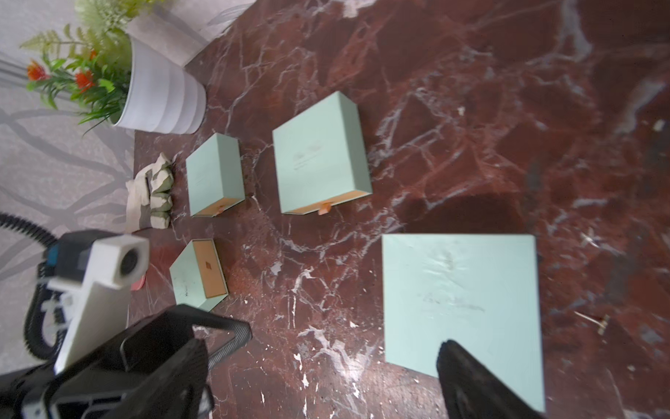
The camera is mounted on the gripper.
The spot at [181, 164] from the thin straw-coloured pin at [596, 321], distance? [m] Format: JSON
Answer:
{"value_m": 0.584}
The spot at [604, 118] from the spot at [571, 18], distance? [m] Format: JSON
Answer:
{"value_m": 0.067}
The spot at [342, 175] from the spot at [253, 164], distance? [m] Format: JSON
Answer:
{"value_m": 0.179}
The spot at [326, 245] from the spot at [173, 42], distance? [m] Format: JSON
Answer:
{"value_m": 0.505}
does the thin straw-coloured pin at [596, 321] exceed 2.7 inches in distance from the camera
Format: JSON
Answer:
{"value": true}
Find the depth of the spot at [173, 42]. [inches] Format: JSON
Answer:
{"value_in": 18.5}
